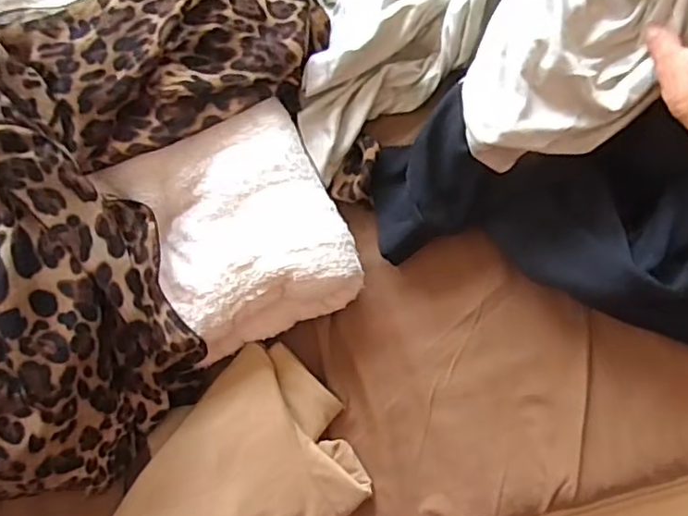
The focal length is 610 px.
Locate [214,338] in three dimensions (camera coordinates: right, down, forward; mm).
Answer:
(-122, 75, 565)

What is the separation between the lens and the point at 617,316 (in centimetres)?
58.8

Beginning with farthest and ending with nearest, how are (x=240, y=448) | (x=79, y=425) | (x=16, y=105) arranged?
(x=240, y=448)
(x=79, y=425)
(x=16, y=105)

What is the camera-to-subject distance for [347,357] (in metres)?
0.608

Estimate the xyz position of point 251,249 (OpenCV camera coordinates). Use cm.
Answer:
(-8.2, -0.8, 53.9)

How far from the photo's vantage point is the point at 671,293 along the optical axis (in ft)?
1.669

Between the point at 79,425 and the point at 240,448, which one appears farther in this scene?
the point at 240,448

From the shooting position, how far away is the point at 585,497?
580 mm

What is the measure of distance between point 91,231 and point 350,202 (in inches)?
9.28

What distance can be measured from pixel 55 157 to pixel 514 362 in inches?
17.60

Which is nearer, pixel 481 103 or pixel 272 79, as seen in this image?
pixel 481 103

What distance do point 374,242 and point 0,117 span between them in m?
0.341

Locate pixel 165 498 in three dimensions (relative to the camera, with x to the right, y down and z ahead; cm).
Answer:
(-17.1, 23.1, 57.9)

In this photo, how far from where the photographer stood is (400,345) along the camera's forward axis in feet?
1.983

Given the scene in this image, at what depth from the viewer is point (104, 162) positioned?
0.534 m

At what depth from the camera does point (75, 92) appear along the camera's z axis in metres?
0.509

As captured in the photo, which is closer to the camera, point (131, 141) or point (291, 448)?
point (131, 141)

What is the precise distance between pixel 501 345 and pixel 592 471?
0.142 meters

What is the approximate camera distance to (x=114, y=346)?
526mm

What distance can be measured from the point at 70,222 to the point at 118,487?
0.969ft

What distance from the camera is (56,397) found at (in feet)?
1.600

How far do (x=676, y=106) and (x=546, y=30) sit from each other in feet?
0.376

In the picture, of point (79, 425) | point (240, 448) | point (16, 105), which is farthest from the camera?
point (240, 448)
